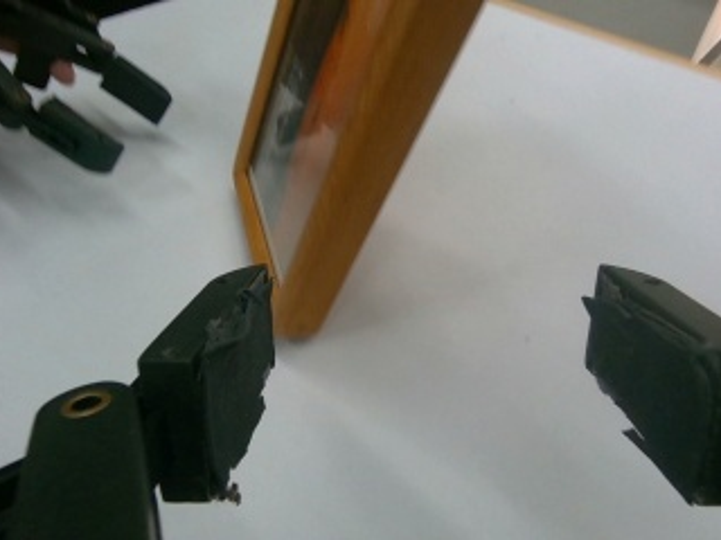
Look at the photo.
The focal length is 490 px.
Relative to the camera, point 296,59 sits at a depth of 8.6 in.
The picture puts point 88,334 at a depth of 9.0 in.
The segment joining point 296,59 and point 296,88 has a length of 0.6 in.
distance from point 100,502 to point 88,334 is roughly 7.9 in
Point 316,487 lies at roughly 7.0 in from the camera.
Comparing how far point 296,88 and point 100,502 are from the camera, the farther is point 296,88.
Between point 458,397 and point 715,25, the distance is 73.4 in.
